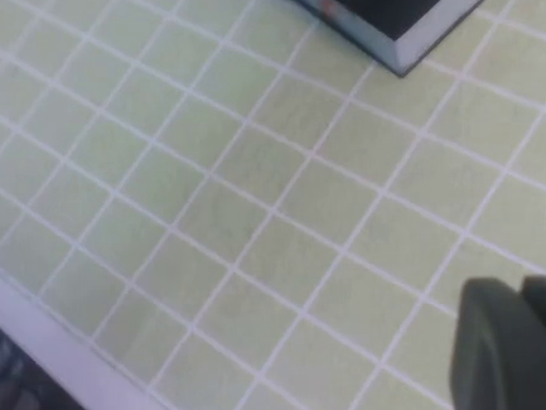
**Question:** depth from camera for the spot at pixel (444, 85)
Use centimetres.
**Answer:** Approx. 46.6 cm.

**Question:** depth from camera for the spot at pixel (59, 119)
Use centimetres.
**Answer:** Approx. 52.1 cm.

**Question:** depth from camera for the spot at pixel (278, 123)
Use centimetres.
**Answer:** Approx. 47.6 cm.

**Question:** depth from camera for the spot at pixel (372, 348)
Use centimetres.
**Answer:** Approx. 41.1 cm.

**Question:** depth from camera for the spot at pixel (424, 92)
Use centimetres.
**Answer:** Approx. 46.7 cm.

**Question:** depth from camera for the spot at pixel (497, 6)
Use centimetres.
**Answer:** Approx. 48.5 cm.

